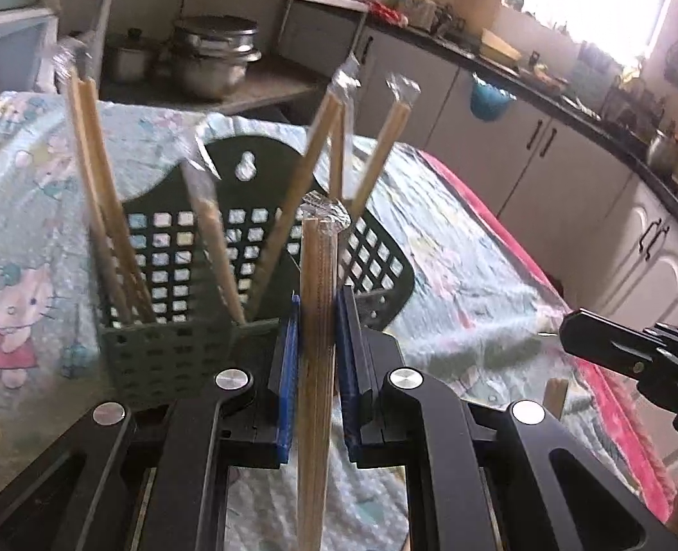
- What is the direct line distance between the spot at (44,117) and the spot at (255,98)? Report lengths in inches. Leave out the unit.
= 29.6
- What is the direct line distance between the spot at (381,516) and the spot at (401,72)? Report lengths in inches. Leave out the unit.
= 59.9
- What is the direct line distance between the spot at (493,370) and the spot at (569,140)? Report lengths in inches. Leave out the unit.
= 50.4
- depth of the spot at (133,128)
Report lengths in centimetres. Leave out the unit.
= 44.9
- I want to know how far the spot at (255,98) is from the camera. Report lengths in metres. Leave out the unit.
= 1.045
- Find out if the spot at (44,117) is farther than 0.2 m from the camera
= yes
